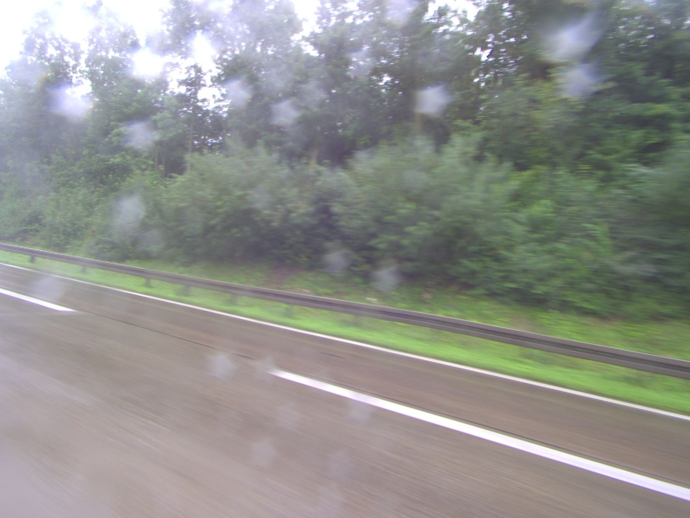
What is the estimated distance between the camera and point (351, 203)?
46.4 ft

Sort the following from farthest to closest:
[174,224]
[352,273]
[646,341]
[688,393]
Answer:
1. [174,224]
2. [352,273]
3. [646,341]
4. [688,393]

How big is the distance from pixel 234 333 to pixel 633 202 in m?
13.3

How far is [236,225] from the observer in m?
17.6

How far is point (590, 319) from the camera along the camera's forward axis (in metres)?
12.4

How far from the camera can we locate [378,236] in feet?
51.1

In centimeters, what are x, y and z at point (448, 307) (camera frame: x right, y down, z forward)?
(323, 147, 1361)

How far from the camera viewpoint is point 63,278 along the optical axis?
15.1 meters

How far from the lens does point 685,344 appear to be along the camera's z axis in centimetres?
1092

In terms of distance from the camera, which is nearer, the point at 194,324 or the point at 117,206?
the point at 194,324

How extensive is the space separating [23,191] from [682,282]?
44336mm

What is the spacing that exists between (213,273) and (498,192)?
11990 mm

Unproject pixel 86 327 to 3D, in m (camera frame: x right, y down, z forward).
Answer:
(-4.48, 1.15, 7.10)

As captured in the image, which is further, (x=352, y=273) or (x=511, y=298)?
(x=352, y=273)

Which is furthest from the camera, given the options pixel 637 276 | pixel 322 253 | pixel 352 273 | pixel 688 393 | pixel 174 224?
pixel 174 224

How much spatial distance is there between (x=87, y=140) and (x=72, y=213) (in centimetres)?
1055

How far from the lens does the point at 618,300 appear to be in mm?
12416

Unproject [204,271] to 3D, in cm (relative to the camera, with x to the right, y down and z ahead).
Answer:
(-637, 53, 1891)

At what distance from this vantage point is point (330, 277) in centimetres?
1635

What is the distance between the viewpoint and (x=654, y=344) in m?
11.2

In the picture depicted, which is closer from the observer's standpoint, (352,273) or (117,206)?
(352,273)

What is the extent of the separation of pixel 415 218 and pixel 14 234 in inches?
1077

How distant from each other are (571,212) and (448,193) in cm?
373
